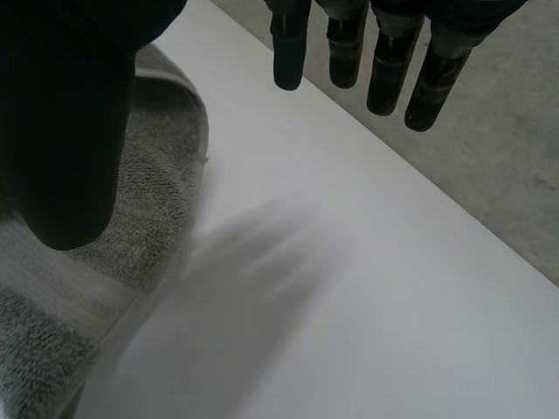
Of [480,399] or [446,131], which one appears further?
[446,131]

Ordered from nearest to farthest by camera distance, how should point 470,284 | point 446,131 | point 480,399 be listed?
point 480,399
point 470,284
point 446,131

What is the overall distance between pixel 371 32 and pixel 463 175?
0.968ft

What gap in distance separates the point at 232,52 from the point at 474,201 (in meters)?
0.496

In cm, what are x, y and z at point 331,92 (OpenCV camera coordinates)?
(10.8, -22.4, 67.7)

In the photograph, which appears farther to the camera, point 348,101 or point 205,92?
point 348,101

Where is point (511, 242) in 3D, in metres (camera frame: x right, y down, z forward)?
(0.398, 0.060, 0.578)

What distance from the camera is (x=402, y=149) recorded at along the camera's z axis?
0.639 m

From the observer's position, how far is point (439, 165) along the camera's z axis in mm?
610

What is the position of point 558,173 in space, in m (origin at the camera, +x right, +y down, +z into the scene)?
(0.428, -0.051, 0.517)

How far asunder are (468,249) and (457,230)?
39 mm

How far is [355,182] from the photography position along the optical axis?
476mm

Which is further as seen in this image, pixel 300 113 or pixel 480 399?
pixel 300 113

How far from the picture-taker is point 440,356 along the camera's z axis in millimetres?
305

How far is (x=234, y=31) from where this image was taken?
0.685 m

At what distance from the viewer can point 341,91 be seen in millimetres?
666

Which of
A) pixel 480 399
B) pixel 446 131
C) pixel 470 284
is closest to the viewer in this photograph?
pixel 480 399

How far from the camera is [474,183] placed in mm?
587

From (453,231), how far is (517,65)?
267 millimetres

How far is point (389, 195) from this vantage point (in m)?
0.493

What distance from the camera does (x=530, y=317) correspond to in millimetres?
442

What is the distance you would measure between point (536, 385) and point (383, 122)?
45.5 cm

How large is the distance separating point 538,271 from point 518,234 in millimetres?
69
